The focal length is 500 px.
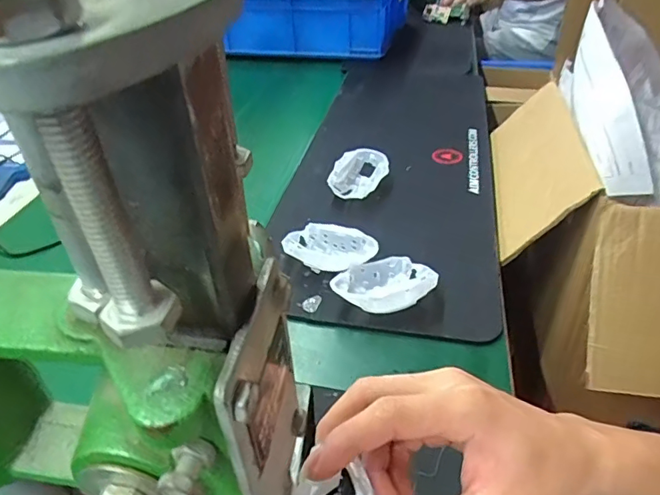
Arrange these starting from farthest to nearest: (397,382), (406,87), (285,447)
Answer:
(406,87)
(397,382)
(285,447)

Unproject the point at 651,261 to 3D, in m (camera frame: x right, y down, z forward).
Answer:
(0.340, 0.015, 0.532)

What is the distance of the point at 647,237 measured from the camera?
52.6 cm

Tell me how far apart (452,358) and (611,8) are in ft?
1.914

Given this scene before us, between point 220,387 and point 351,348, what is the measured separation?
1.320ft

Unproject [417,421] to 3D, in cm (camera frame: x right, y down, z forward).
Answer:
(4.0, 8.0, 23.2)

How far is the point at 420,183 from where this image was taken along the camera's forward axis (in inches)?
29.96

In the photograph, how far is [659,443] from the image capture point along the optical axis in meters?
0.293

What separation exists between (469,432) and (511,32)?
6.285 feet

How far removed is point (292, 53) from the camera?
1.235 m

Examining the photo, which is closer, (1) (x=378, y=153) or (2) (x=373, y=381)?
(2) (x=373, y=381)

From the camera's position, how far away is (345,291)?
0.524 m

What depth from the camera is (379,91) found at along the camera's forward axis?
1050 mm

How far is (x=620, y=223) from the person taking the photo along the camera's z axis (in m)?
0.526

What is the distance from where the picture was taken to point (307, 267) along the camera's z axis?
591 mm

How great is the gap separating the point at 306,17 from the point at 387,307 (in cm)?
86.4

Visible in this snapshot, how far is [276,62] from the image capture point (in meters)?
1.272

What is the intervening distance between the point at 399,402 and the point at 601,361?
0.404 meters

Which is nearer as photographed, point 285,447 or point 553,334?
point 285,447

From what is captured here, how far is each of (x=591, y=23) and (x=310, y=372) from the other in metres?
0.521

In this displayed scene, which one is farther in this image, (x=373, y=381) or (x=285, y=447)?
(x=373, y=381)

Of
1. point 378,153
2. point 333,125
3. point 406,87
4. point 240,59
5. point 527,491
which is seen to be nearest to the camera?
point 527,491

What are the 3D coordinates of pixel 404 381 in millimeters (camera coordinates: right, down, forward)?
(39, 71, 267)
